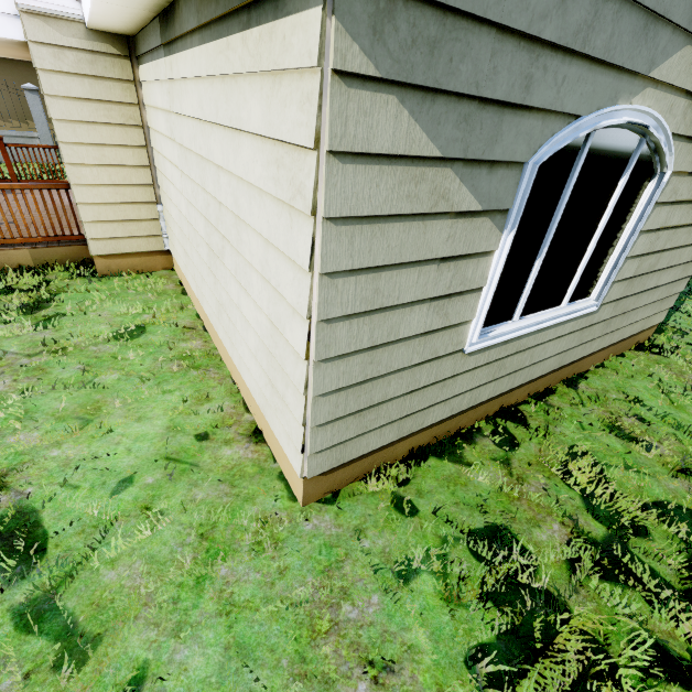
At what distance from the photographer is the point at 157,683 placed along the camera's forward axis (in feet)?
5.83

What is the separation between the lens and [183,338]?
14.2 feet

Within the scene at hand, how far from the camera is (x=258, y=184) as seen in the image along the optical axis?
74.9 inches

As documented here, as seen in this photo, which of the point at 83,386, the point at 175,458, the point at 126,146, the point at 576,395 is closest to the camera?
the point at 175,458

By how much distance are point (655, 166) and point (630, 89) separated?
3.55 feet

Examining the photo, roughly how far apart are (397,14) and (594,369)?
15.9 feet

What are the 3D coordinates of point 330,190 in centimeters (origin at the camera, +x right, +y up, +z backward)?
(-7, 64, -145)

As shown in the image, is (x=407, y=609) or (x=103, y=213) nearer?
(x=407, y=609)

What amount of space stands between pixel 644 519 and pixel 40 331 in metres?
6.37

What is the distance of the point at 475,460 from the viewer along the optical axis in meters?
3.18

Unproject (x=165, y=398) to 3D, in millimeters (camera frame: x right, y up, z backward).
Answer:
(-1766, -512, -3451)

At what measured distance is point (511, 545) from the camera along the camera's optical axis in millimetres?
2552

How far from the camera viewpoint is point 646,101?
2290 mm

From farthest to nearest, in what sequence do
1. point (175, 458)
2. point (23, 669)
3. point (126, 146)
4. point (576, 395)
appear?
1. point (126, 146)
2. point (576, 395)
3. point (175, 458)
4. point (23, 669)

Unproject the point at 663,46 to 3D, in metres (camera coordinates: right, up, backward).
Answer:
(1.90, 1.79, -2.10)

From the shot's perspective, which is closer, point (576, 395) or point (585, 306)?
point (585, 306)

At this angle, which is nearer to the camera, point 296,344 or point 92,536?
point 296,344

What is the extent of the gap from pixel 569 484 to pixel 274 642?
2.61 meters

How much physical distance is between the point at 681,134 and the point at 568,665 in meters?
3.75

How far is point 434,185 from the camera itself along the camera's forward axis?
1723 millimetres

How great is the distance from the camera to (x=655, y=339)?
5.44 metres

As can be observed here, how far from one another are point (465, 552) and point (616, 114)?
9.91ft

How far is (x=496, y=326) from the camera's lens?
281 cm
